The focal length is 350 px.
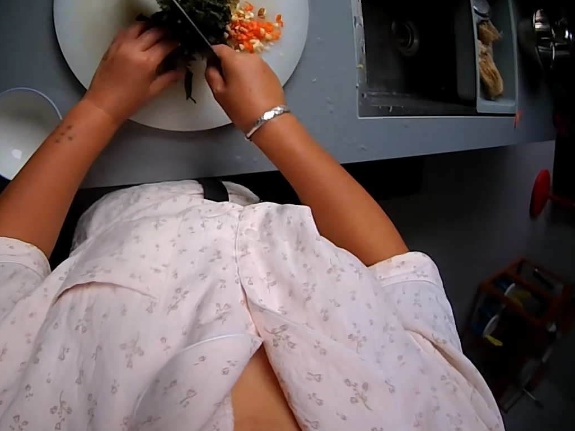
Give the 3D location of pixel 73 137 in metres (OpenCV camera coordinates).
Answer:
(-0.223, -0.080, 0.306)

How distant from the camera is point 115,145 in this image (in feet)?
1.461

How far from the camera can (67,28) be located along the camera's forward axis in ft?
1.120

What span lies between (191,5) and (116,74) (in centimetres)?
14.3

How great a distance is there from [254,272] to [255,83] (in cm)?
20.5

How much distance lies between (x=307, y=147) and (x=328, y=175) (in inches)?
1.46

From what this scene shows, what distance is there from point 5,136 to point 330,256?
42.0 cm

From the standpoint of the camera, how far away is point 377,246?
0.348 m

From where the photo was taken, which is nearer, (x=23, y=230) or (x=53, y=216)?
(x=23, y=230)

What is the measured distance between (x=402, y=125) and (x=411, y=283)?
0.415 meters

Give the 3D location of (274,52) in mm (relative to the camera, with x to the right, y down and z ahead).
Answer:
(-10, -238, 473)

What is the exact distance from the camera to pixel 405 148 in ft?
2.172

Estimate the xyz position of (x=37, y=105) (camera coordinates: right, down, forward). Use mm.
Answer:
(-332, -145, 360)

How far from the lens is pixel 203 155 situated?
493 mm

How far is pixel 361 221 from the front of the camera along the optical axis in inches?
13.84

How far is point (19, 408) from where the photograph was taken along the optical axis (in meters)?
0.120

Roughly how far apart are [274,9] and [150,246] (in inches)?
15.81

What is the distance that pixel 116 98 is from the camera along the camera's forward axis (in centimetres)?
33.3

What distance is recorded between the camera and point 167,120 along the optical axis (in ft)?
1.460
